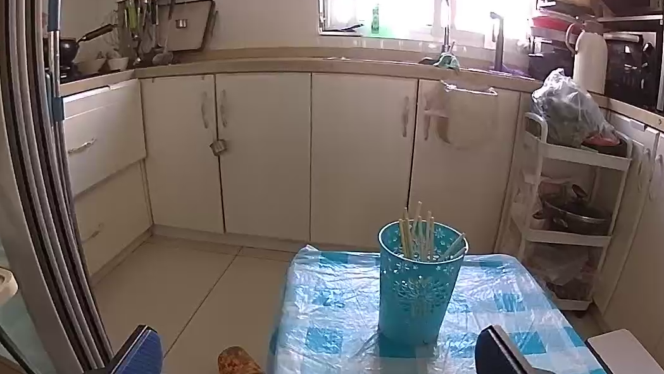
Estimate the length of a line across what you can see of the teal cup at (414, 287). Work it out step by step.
Actual span ≈ 10.4 cm
Edges: (380, 278), (451, 297)
Span in pixels = √((451 - 380)² + (297 - 278)²) = 73 px
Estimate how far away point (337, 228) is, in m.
1.508
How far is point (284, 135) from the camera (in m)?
1.391
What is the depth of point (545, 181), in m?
1.199
